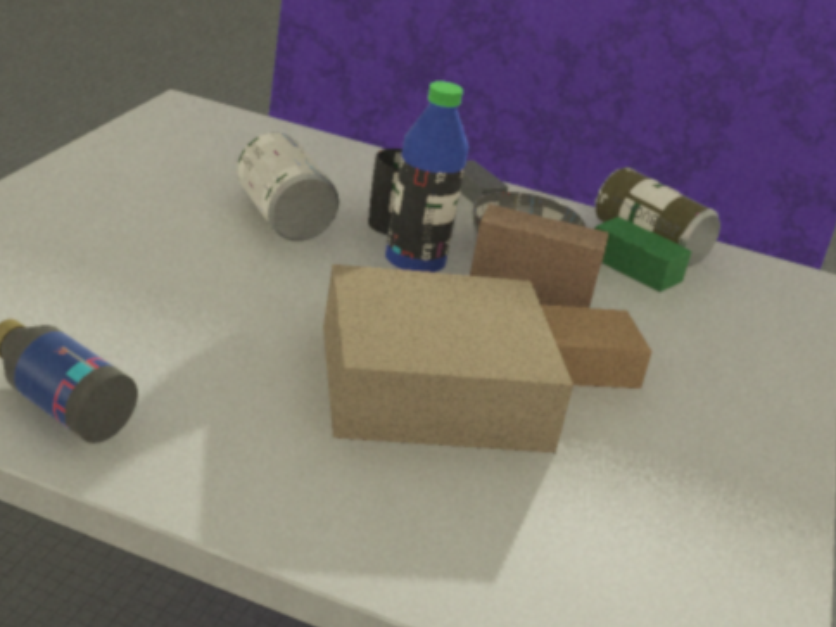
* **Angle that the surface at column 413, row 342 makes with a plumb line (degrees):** 90°
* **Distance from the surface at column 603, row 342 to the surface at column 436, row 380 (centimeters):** 19.5cm
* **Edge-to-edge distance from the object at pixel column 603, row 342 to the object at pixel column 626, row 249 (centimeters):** 13.4cm
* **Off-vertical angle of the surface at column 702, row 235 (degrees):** 0°
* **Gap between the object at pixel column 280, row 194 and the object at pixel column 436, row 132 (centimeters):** 5.4cm
